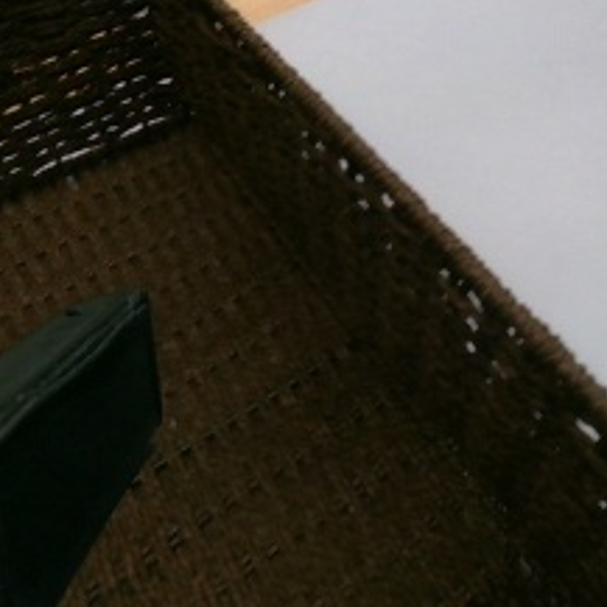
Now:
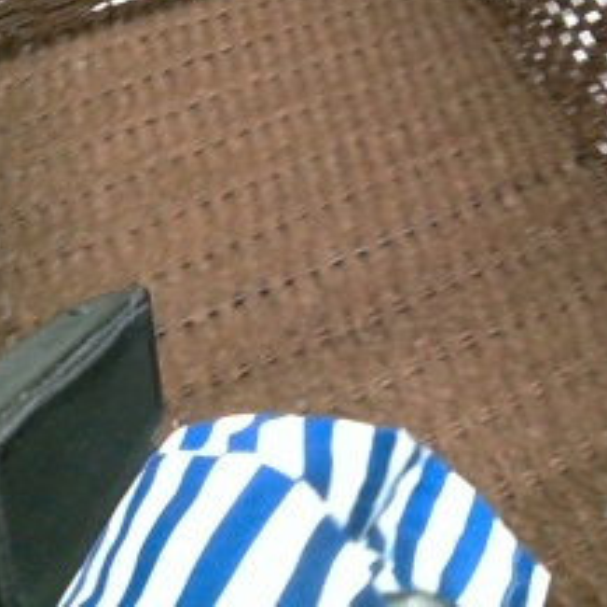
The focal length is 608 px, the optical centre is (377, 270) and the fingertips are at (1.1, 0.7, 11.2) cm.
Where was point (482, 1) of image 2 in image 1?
[255, 191]
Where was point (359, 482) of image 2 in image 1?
out of view
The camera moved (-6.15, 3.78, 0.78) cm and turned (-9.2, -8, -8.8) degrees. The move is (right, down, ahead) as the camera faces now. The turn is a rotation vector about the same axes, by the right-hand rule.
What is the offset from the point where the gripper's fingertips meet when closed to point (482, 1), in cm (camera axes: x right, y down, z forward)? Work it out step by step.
In image 1: (255, 191)
Lens distortion: small
Without the rotation = (255, 191) rotated by (9.2, 8, 8.8) degrees = (360, 79)
Shift in x = 360 - 482 = -122 px
Pixels from centre = 360 - 377 = -17 px
Depth = (focal length * move right - pixels from centre * move ahead) / shift = (608 * (-6.15) - (-17) * 0.78) / (-122) = (-3739.2 - (-13.26)) / (-122) = -3725.94 / (-122) = 30.5 cm
Right of the camera = (x - centre x) * depth / focal length = (482 - 377) * 30.5 / 608 = 5.3 cm
Down from the camera = (y - centre y) * depth / focal length = (1 - 270) * 30.5 / 608 = -13.5 cm
Offset = (right, down, depth) - fingertips = (5.3, -13.5, 30.5) - (1.1, 0.7, 11.2) = (4.2, -14.2, 19.3) cm
Between the fingers? no
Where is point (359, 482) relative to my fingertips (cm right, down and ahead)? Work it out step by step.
In image 1: out of view, so can't triangulate
Depth by eye ~ 15.0 cm
Right of the camera = (x - centre x) * depth / focal length = (359 - 377) * 15.0 / 608 = -0.4 cm
Down from the camera = (y - centre y) * depth / focal length = (482 - 270) * 15.0 / 608 = 5.2 cm
Offset = (right, down, depth) - fingertips = (-0.4, 5.2, 15.0) - (1.1, 0.7, 11.2) = (-1.5, 4.5, 3.8) cm
Between the fingers? no
